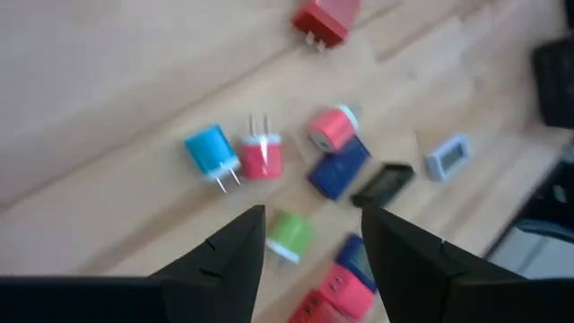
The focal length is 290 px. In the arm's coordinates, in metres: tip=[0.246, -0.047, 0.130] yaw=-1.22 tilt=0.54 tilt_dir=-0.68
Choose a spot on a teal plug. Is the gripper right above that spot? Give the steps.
Teal plug: pixel (211, 152)
Where the gripper would land: (222, 176)
Gap right in the image ≈ -0.015 m
Gap up in the image ≈ 0.020 m
Image right, in the arm's axes = (cos(yaw), sin(yaw)) = (cos(-1.22), sin(-1.22)) = (0.344, -0.939)
Image up, in the arm's axes = (-sin(yaw), cos(yaw)) = (0.939, 0.344)
Move = gap right * image right + gap up * image up = -0.015 * (0.344, -0.939) + 0.020 * (0.939, 0.344) = (0.014, 0.021) m
New position = tip + move = (0.246, -0.047) + (0.014, 0.021) = (0.260, -0.026) m
Distance to move = sqrt(0.014^2 + 0.021^2) = 0.025 m
Lined up (within 0.02 m)? 0.025 >= 0.02, so no
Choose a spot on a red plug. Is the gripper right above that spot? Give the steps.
Red plug: pixel (262, 156)
Where the gripper would land: (222, 176)
Gap right in the image ≈ 0.024 m
Gap up in the image ≈ 0.016 m
Image right, in the arm's axes = (cos(yaw), sin(yaw)) = (cos(-1.22), sin(-1.22)) = (0.344, -0.939)
Image up, in the arm's axes = (-sin(yaw), cos(yaw)) = (0.939, 0.344)
Move = gap right * image right + gap up * image up = 0.024 * (0.344, -0.939) + 0.016 * (0.939, 0.344) = (0.023, -0.017) m
New position = tip + move = (0.246, -0.047) + (0.023, -0.017) = (0.269, -0.064) m
Distance to move = sqrt(0.023^2 + (-0.017)^2) = 0.029 m
Lined up (within 0.02 m)? 0.029 >= 0.02, so no
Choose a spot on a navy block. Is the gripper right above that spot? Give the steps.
Navy block: pixel (340, 168)
Where the gripper would land: (222, 176)
Gap right in the image ≈ 0.104 m
Gap up in the image ≈ 0.002 m
Image right, in the arm's axes = (cos(yaw), sin(yaw)) = (cos(-1.22), sin(-1.22)) = (0.344, -0.939)
Image up, in the arm's axes = (-sin(yaw), cos(yaw)) = (0.939, 0.344)
Move = gap right * image right + gap up * image up = 0.104 * (0.344, -0.939) + 0.002 * (0.939, 0.344) = (0.038, -0.097) m
New position = tip + move = (0.246, -0.047) + (0.038, -0.097) = (0.284, -0.144) m
Distance to move = sqrt(0.038^2 + (-0.097)^2) = 0.104 m
Lined up (within 0.02 m)? 0.104 >= 0.02, so no
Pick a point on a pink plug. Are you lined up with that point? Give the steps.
Pink plug: pixel (332, 127)
Where the gripper would land: (222, 176)
Gap right in the image ≈ 0.090 m
Gap up in the image ≈ 0.039 m
Image right, in the arm's axes = (cos(yaw), sin(yaw)) = (cos(-1.22), sin(-1.22)) = (0.344, -0.939)
Image up, in the arm's axes = (-sin(yaw), cos(yaw)) = (0.939, 0.344)
Move = gap right * image right + gap up * image up = 0.090 * (0.344, -0.939) + 0.039 * (0.939, 0.344) = (0.068, -0.071) m
New position = tip + move = (0.246, -0.047) + (0.068, -0.071) = (0.314, -0.118) m
Distance to move = sqrt(0.068^2 + (-0.071)^2) = 0.098 m
Lined up (within 0.02 m)? 0.098 >= 0.02, so no
